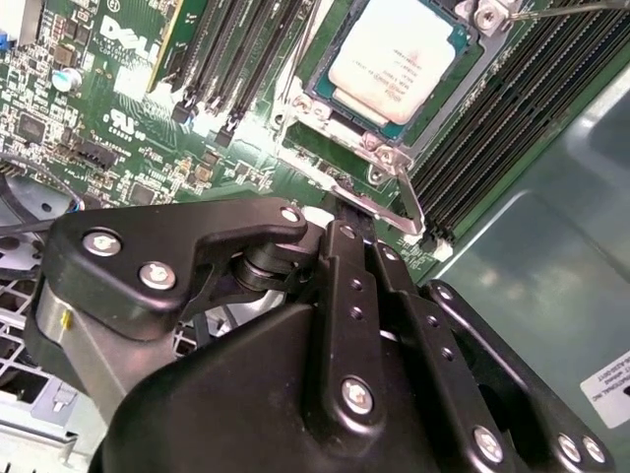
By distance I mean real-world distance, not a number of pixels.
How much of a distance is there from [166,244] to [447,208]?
0.162 metres

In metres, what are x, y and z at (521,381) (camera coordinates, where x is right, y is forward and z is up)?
(0.050, 0.092, -0.035)

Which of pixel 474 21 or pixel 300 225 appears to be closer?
pixel 300 225

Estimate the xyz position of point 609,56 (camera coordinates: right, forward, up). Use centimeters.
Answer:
(12.8, 16.7, 7.7)

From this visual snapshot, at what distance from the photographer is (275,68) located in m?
0.171

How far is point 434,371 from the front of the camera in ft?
0.251

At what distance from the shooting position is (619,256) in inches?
5.44

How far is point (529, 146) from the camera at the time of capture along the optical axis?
188 millimetres

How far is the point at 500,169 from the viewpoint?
195 millimetres

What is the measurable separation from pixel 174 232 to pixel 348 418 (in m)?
0.051

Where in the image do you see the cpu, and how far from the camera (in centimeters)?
(394, 61), 16.3 centimeters

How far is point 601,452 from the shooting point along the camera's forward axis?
0.081 metres

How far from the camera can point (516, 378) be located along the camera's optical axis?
3.67 inches

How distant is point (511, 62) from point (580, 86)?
0.034 metres

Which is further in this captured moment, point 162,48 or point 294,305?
point 162,48

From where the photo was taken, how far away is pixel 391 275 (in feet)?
0.375

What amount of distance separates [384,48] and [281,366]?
5.50 inches

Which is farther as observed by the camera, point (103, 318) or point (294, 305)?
point (294, 305)
